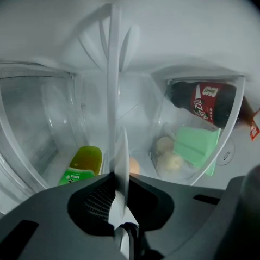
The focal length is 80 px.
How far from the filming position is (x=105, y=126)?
365 mm

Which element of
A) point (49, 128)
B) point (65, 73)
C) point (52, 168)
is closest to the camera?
point (65, 73)

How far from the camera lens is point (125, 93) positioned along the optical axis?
309mm

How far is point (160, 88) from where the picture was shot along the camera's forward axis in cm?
31.3

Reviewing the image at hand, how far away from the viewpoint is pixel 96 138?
0.384 meters

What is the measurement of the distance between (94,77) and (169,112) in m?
0.355

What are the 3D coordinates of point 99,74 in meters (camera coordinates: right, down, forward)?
(-0.107, -0.208, 0.261)

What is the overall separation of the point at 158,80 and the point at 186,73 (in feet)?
0.422

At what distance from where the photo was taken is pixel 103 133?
37.8 cm

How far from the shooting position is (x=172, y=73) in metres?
0.216

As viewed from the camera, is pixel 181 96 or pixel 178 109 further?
pixel 178 109

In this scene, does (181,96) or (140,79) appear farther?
(140,79)

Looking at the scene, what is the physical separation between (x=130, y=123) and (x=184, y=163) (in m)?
0.280

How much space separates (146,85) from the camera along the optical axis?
302 mm

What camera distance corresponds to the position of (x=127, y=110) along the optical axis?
0.342 m

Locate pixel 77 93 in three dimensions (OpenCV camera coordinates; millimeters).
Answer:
(-212, -151, 279)

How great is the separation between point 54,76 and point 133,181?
394mm
